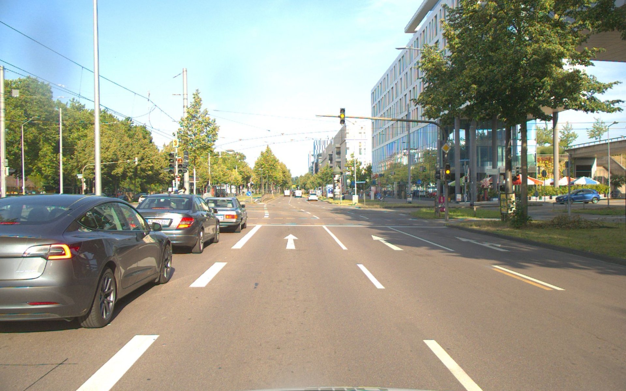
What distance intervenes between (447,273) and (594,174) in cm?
7823

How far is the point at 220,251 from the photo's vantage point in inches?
541

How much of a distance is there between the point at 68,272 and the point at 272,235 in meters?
13.6

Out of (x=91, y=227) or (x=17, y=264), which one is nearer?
(x=17, y=264)

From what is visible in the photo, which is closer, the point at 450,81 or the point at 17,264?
the point at 17,264

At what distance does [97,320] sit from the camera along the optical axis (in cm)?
555

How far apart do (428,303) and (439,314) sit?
620 millimetres

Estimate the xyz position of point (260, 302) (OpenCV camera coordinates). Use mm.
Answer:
(-804, 1479, 7384)

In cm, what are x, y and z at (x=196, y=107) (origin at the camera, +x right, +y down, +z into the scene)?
(-730, -489, 3171)

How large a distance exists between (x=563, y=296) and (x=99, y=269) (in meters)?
6.60

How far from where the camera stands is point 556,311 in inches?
278

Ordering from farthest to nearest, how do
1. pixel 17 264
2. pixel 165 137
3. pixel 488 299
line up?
pixel 165 137 → pixel 488 299 → pixel 17 264

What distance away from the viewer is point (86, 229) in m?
5.81

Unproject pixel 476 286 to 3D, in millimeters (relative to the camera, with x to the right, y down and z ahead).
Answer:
(2626, 1486, 8706)

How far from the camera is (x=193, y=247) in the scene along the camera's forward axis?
12874mm

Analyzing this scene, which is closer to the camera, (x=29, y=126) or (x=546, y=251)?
(x=546, y=251)

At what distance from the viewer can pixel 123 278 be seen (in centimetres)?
643

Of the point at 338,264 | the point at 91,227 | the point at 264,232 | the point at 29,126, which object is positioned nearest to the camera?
the point at 91,227

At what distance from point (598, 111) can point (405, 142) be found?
1772 inches

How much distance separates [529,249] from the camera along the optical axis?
49.6ft

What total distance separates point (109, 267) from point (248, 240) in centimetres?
1045

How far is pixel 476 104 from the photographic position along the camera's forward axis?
2227cm

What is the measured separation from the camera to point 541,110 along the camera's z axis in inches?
949
